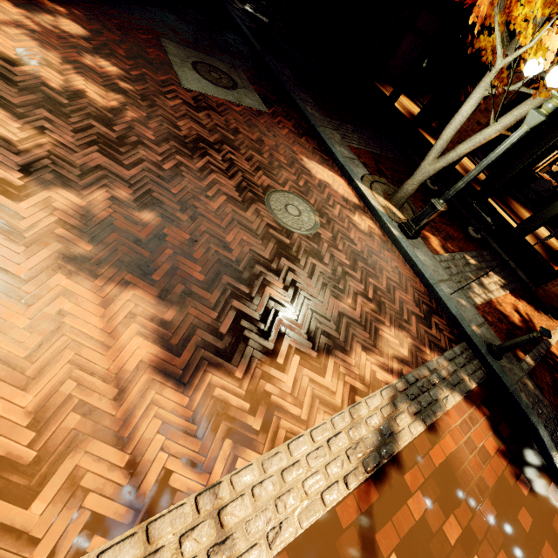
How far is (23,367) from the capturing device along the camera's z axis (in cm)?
202

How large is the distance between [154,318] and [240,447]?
1383 mm

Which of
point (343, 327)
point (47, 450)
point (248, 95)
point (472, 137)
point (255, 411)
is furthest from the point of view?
point (248, 95)

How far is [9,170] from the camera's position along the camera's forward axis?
9.30 feet

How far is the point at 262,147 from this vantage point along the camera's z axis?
554 centimetres

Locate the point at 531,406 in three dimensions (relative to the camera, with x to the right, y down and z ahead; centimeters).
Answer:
(397, 201, 439)

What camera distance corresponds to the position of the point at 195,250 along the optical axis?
131 inches

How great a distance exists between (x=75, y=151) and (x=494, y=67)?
6.45 meters

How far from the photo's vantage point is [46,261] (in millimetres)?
2500

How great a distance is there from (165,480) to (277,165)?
5.06 meters

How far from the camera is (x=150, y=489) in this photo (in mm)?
1957

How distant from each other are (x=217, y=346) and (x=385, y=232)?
14.7 ft

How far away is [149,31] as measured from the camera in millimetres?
6223

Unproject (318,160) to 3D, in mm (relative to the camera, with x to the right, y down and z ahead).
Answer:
(909, -2708, 6395)

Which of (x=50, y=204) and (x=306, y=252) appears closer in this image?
(x=50, y=204)

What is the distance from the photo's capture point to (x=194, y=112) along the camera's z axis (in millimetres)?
5117

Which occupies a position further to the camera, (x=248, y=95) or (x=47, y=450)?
(x=248, y=95)

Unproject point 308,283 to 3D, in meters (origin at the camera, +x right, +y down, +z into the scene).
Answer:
(0.41, 0.07, 3.89)

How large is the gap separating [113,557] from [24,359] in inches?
56.9

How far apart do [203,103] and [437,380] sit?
6327mm

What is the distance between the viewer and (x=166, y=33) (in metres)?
6.60

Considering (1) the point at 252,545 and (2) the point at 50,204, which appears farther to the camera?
(2) the point at 50,204

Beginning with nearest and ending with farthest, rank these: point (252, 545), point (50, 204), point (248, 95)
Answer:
point (252, 545) < point (50, 204) < point (248, 95)
